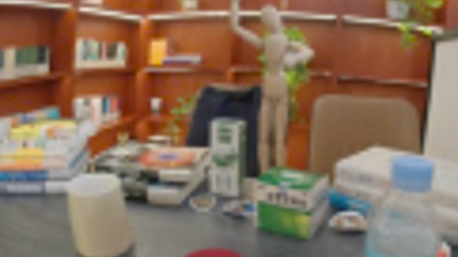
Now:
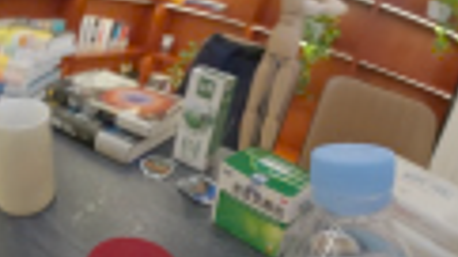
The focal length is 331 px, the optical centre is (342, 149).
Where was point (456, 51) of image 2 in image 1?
[422, 41]
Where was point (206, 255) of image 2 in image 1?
[260, 248]
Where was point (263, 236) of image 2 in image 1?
[296, 225]
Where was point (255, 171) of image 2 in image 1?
[280, 181]
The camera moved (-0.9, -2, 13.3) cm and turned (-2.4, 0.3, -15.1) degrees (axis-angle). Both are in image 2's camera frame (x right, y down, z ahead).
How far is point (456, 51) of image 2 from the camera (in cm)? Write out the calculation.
Match in image 1: (422, 41)
Lens distortion: too large to triangulate
Estimated depth ≈ 231.8 cm
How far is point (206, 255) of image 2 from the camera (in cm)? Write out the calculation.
Match in image 1: (260, 248)
Lens distortion: too large to triangulate
Estimated depth ≈ 28.2 cm
